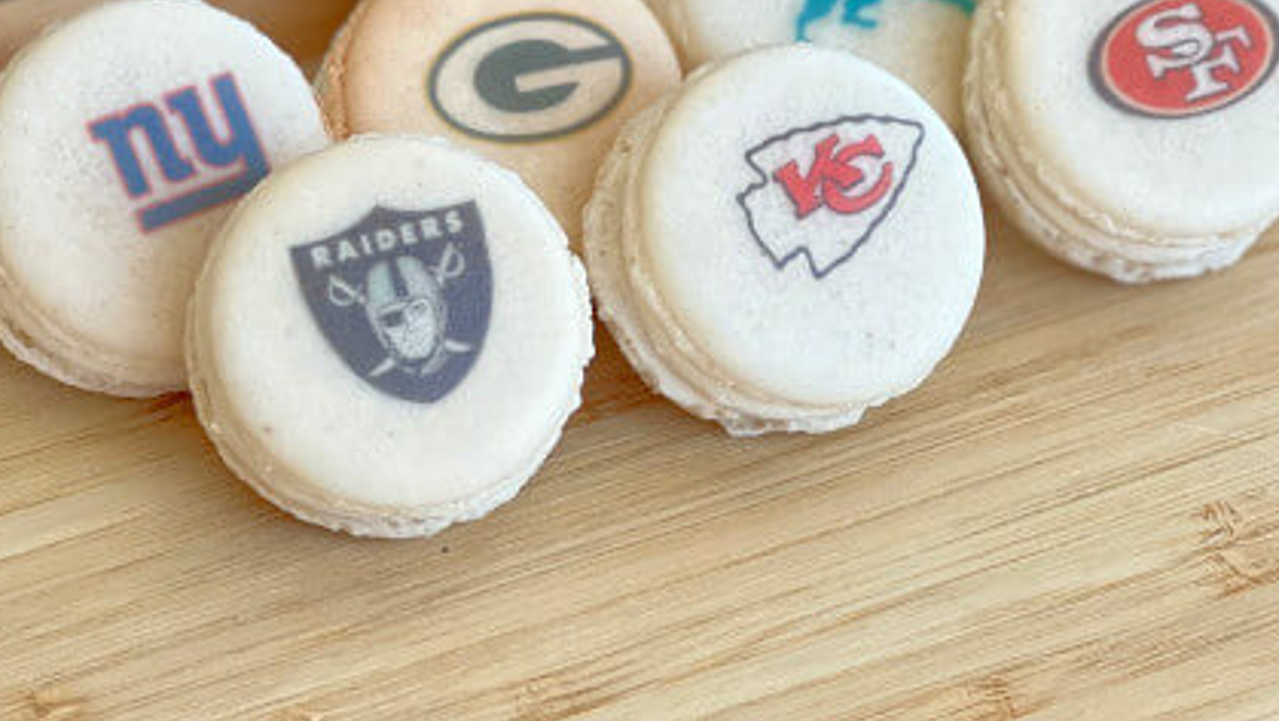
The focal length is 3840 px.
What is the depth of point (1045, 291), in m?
0.461
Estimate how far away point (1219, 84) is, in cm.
45.6
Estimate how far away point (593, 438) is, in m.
0.444
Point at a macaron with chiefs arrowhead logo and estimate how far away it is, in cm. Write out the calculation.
Position in the image: (786, 239)
Endpoints: (596, 300), (972, 181)
Size in pixels = sqrt((972 - 596)^2 + (300 - 181)^2) = 394 px
True size ≈ 4.5 cm
Depth = focal length * true size / size in pixels = 3840 * 4.5 / 394 = 43.9 cm
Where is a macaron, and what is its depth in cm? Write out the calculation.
Position in the image: (389, 337)
Endpoints: (233, 472), (541, 203)
Size in pixels = sqrt((541 - 233)^2 + (472 - 203)^2) = 409 px
True size ≈ 4.5 cm
Depth = focal length * true size / size in pixels = 3840 * 4.5 / 409 = 42.2 cm
